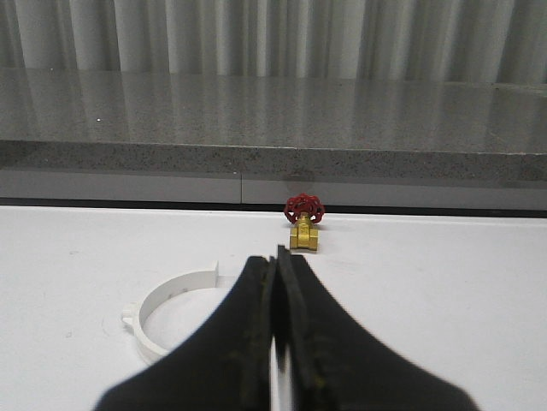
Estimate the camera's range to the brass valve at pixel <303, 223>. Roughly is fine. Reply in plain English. Seen from the camera, the brass valve at pixel <303, 223> lies at a depth of 518 millimetres.
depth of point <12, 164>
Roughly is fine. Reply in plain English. Point <12, 164> appears at a camera distance of 572 millimetres.
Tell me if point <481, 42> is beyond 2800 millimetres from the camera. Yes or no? no
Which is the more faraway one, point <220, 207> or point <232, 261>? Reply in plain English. Of point <220, 207> and point <232, 261>, the more distant from the viewpoint is point <220, 207>.
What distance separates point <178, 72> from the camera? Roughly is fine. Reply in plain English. In this image, the depth of point <178, 72> is roughly 1128 millimetres.
